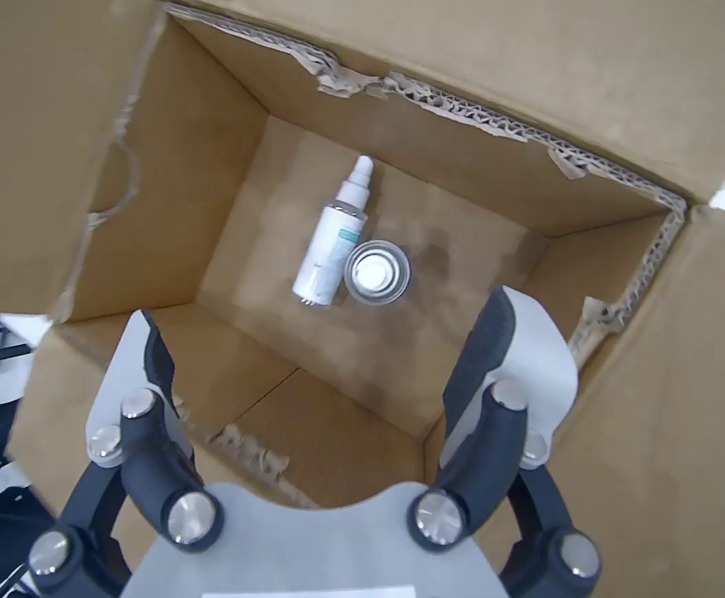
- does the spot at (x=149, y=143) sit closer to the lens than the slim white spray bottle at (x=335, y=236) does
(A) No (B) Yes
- (B) Yes
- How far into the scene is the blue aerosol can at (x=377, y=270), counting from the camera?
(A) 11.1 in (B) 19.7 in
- (A) 11.1 in
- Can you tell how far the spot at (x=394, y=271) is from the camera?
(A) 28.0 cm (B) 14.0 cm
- (A) 28.0 cm
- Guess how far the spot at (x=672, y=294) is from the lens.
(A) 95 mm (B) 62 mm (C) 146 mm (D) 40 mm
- (C) 146 mm
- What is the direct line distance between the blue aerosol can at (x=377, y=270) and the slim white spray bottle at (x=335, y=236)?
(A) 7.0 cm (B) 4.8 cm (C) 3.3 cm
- (B) 4.8 cm
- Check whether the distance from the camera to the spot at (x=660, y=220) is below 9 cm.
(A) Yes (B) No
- (B) No
